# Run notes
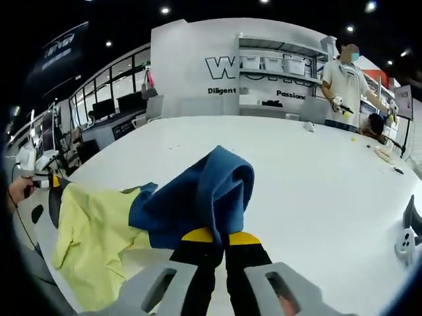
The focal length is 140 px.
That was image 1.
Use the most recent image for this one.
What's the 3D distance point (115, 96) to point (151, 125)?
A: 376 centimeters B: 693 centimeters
A
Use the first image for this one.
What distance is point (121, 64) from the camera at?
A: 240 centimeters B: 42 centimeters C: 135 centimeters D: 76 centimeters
A
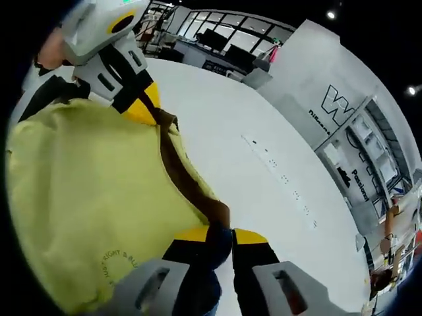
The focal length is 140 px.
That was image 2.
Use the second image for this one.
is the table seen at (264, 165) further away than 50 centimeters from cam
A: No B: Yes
A
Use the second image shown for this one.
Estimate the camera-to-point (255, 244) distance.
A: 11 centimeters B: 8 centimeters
B
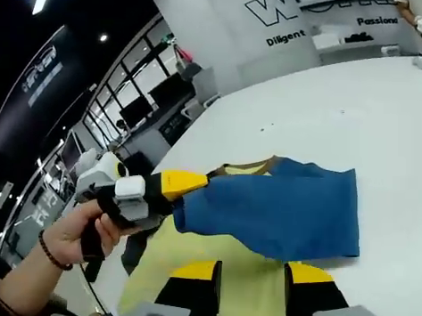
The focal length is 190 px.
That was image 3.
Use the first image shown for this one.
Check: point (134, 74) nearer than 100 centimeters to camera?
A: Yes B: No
B
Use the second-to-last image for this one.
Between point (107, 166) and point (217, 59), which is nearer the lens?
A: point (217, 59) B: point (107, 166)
B
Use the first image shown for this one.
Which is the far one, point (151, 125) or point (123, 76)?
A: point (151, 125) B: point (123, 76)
B
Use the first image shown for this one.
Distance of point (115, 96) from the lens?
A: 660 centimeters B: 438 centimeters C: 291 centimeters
C
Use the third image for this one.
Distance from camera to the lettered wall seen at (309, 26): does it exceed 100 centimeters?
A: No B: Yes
B
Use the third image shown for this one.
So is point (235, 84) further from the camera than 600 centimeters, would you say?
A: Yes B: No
B
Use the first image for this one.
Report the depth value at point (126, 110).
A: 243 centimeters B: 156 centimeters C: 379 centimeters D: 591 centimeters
A
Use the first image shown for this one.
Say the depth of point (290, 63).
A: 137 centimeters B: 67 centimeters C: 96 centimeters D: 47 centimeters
A
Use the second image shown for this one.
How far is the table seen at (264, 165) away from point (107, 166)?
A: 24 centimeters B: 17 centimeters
A
